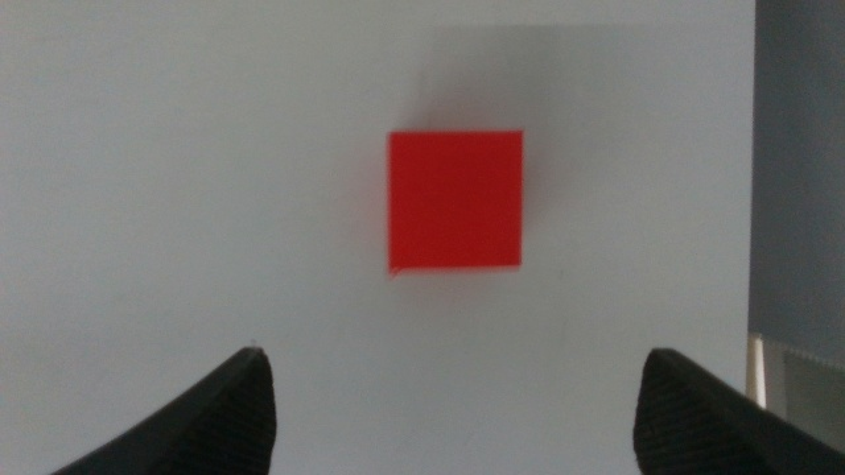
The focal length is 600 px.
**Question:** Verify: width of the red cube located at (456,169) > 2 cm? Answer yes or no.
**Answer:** Yes

